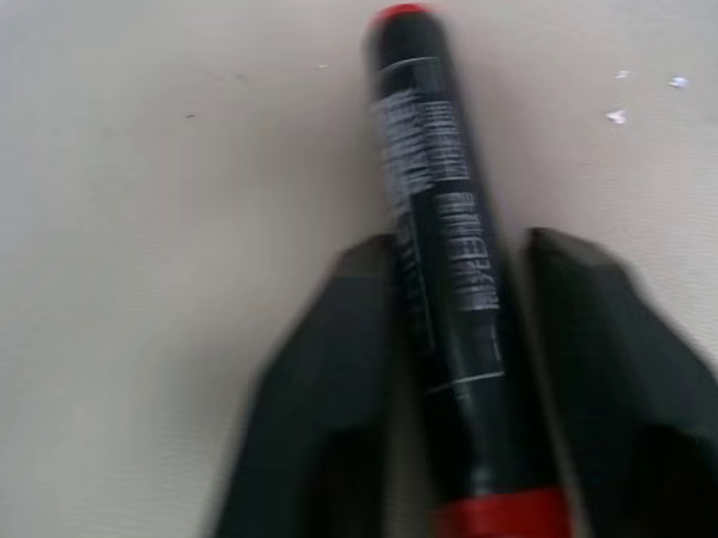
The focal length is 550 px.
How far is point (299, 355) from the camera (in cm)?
6.6
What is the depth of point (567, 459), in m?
0.080
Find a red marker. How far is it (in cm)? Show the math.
Pixel: (447, 287)
Endpoints: (402, 290), (507, 266)
Apparent size = √((507 − 402)² + (290 − 266)²) = 108 px
True size ≈ 1.7 cm
Distance from the camera = focal length × true size / apparent size = 550 × 1.7 / 108 = 8.7 cm
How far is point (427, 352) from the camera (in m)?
0.084
